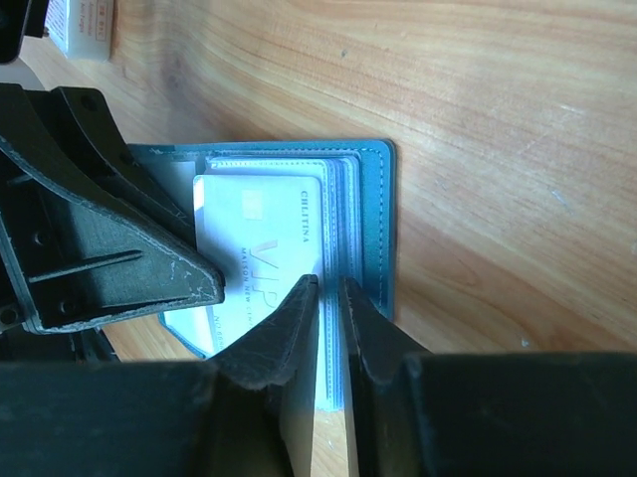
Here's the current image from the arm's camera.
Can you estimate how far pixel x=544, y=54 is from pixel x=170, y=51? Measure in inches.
approximately 7.8 inches
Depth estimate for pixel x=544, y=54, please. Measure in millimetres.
approximately 98 millimetres
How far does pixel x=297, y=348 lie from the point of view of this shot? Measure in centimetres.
approximately 8.4 centimetres
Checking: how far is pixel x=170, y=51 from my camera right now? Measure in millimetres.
approximately 232 millimetres
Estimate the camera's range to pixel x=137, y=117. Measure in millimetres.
approximately 278 millimetres
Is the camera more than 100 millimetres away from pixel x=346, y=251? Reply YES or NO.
YES
